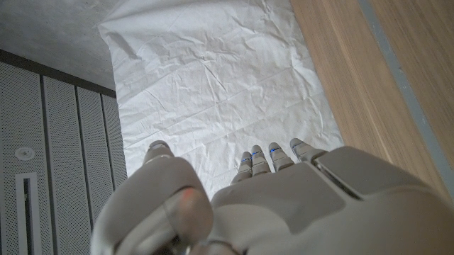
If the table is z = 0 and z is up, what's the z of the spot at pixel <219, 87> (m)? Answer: 0.329 metres
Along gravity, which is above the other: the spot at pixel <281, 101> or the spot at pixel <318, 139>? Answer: the spot at pixel <281, 101>
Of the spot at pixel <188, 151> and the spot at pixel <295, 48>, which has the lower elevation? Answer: the spot at pixel <295, 48>
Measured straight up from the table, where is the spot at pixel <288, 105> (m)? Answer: 0.114 metres
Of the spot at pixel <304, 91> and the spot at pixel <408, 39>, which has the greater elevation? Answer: the spot at pixel <304, 91>
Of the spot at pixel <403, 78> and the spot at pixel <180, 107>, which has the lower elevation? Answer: the spot at pixel <403, 78>
